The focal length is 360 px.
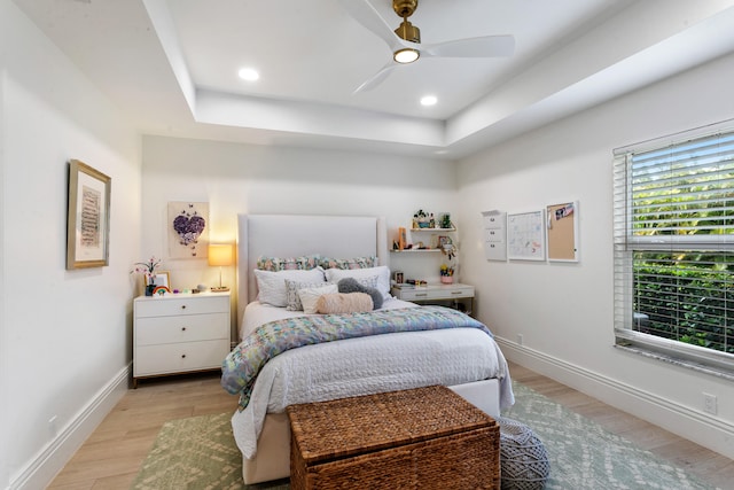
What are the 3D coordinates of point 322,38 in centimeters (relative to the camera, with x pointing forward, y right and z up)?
(258, -31, 146)

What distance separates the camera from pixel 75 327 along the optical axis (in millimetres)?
2352

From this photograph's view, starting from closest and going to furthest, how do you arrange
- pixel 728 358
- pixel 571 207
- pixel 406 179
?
pixel 728 358 → pixel 571 207 → pixel 406 179

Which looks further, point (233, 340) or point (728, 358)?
point (233, 340)

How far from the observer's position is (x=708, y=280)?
2.34m

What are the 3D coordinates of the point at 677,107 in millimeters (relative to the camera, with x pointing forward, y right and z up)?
(2473, 2103, 933)

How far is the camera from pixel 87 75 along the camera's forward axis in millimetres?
2449

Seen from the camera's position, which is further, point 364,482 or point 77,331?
point 77,331

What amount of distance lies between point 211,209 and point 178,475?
2639 millimetres

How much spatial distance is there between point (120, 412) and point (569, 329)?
3800 mm

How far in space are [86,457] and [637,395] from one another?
3.75 m

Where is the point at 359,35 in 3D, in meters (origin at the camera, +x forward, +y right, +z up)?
(2.53, -0.05, 1.46)

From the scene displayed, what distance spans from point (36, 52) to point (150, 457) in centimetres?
236

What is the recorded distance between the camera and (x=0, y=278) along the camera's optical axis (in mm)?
1645

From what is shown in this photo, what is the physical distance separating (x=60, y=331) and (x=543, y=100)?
370 centimetres

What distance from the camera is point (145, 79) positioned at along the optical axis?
254 cm

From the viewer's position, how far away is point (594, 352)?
10.0 ft

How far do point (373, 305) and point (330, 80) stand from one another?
2.02m

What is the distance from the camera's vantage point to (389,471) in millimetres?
1595

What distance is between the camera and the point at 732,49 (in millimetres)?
2168

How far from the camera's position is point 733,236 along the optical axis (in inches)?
86.7

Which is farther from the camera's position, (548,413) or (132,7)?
(548,413)

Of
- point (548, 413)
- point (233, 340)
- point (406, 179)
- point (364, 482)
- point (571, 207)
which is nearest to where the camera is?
point (364, 482)
